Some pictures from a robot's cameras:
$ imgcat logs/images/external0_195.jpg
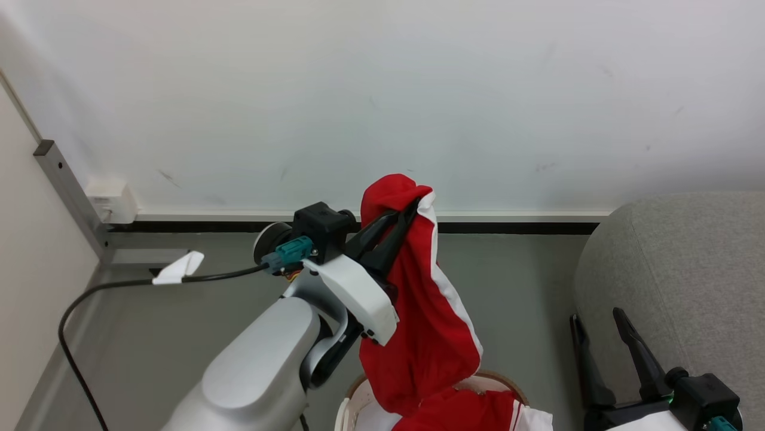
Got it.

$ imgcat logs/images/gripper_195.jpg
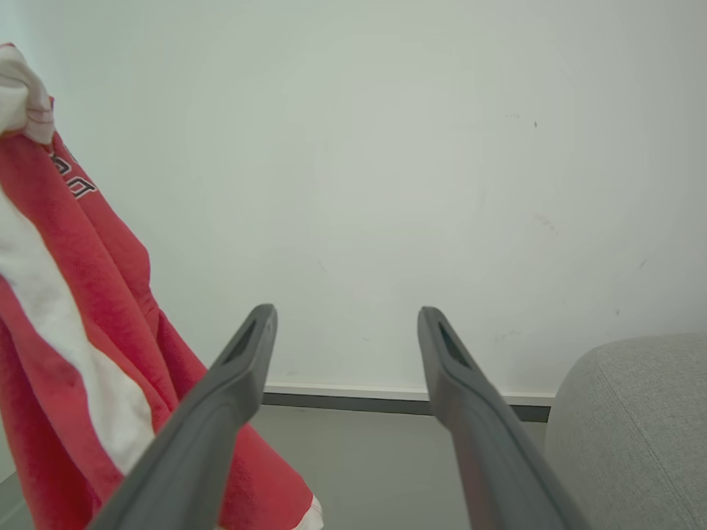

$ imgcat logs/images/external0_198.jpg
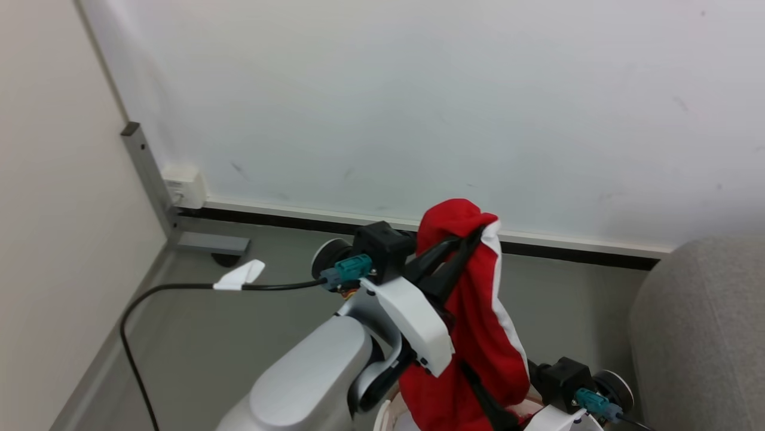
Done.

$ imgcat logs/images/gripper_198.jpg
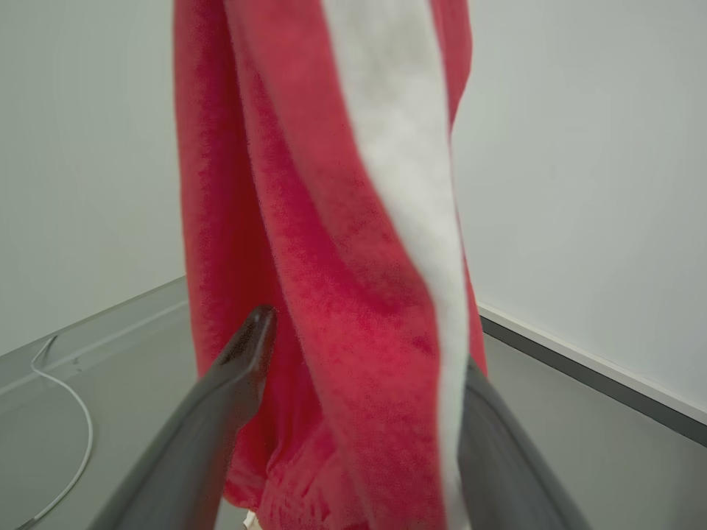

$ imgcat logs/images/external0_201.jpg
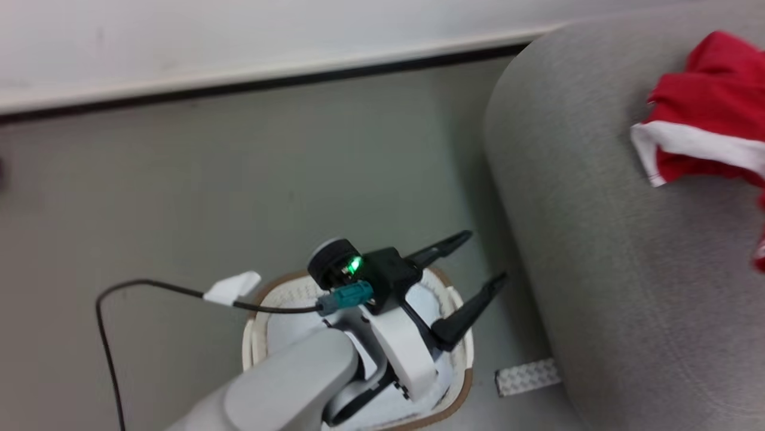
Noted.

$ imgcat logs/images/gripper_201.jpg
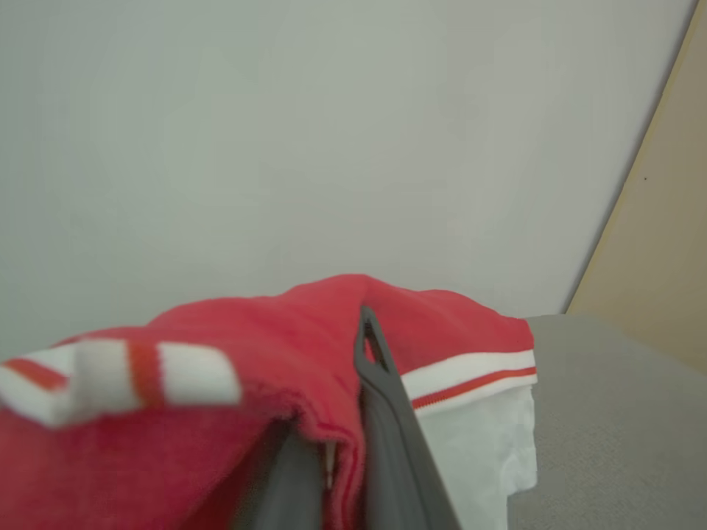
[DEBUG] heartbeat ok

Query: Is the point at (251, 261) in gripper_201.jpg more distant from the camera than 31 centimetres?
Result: yes
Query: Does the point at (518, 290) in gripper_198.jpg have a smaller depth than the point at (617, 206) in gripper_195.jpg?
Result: no
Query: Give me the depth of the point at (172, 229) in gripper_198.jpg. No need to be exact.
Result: about 72 centimetres
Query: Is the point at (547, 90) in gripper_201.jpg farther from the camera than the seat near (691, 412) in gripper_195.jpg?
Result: yes
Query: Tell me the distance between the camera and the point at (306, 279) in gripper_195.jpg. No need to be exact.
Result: about 78 centimetres
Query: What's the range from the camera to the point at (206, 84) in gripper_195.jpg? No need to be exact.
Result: about 70 centimetres
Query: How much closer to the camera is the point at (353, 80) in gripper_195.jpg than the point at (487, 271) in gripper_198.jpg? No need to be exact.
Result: 14 centimetres
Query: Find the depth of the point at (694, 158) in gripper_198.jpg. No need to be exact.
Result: about 48 centimetres
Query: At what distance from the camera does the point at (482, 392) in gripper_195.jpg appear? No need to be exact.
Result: about 8 centimetres
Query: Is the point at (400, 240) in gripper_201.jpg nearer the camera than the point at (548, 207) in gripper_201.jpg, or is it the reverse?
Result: the point at (400, 240) in gripper_201.jpg
